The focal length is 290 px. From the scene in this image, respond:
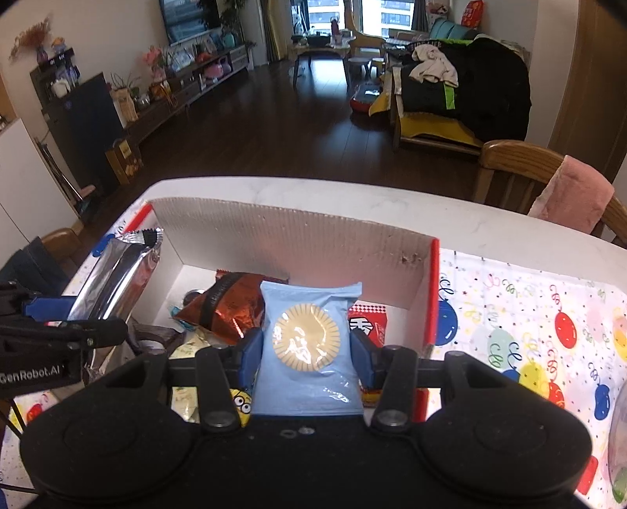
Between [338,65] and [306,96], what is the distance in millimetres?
1271

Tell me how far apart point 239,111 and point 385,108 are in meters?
1.506

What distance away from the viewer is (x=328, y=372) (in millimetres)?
125

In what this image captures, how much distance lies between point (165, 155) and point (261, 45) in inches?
109.81

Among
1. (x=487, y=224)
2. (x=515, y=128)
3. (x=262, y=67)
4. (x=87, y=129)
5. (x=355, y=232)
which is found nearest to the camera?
(x=355, y=232)

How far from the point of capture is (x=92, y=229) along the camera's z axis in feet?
5.223

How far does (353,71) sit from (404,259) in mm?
3745

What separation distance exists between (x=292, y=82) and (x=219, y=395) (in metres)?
3.597

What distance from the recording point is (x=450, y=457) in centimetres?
4.1

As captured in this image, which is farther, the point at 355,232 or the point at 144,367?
the point at 355,232

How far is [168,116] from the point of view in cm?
226.3

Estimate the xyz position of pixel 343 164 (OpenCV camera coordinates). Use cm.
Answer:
(22.0, -63.0, 171.2)

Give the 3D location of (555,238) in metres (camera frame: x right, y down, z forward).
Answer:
(0.377, -0.044, 0.323)

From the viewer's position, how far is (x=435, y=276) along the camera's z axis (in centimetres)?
18.5

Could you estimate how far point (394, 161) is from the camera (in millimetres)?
1700

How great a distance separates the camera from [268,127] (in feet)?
7.028

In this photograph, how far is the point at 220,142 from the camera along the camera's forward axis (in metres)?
2.068

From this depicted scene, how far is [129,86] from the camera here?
1.969 m

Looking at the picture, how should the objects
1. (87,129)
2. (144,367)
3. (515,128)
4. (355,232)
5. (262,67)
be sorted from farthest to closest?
(262,67)
(87,129)
(515,128)
(355,232)
(144,367)

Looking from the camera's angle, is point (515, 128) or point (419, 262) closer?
point (419, 262)

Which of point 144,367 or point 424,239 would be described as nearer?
point 144,367

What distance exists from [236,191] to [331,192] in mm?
147

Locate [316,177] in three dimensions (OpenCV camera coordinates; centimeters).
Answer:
(5.3, -51.7, 164.2)
